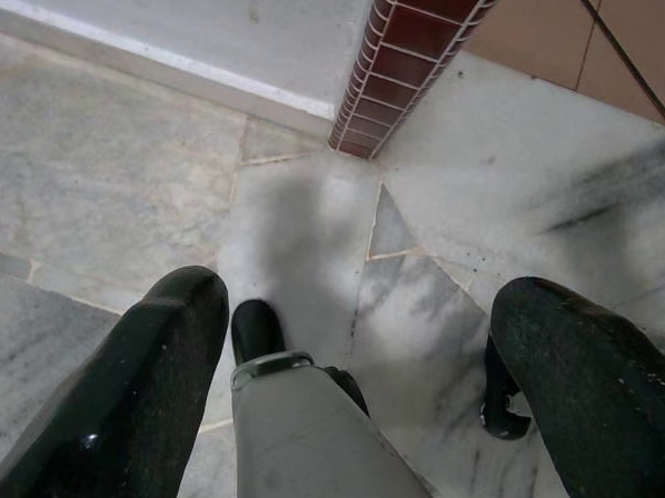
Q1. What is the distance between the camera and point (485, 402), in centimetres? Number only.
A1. 66.6

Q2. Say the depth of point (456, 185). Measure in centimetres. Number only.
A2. 68.9

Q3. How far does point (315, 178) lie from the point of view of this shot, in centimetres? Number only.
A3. 67.1

